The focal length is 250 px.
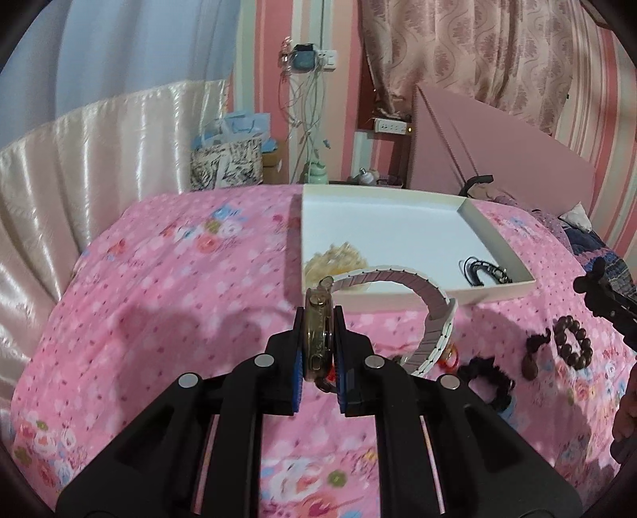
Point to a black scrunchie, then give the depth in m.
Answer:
(488, 374), 0.173 m

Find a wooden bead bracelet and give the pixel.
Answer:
(573, 347)

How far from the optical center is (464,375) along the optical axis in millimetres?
175

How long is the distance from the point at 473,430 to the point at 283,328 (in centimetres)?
19.9

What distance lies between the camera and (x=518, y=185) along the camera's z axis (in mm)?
988

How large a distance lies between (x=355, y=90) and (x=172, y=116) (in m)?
0.756

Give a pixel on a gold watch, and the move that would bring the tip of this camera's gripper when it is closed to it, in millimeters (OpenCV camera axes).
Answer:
(317, 339), offset (0, -3, -43)

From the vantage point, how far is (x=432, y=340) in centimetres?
10.6

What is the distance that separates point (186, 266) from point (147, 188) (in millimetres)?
332

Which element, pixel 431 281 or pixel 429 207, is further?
pixel 429 207

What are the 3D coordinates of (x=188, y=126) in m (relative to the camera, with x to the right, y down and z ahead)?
(-0.295, -0.292, 0.449)

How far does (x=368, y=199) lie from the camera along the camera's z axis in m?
0.419

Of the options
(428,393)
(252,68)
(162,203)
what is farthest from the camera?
(252,68)

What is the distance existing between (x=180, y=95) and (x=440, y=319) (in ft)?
1.923

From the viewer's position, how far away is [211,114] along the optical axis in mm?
850

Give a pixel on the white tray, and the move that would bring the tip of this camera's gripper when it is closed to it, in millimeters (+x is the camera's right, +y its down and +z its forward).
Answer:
[398,235], offset (122, -63, 226)

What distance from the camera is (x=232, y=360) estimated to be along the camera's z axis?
19.4 centimetres

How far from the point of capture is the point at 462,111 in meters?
0.826

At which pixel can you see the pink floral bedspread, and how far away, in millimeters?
(179,287), 246 millimeters

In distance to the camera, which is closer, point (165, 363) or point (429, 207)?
point (165, 363)

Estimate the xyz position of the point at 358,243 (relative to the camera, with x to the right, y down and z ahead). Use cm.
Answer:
(5.6, -1.6, 33.8)

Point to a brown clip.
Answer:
(532, 357)

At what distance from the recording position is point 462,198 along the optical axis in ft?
1.380
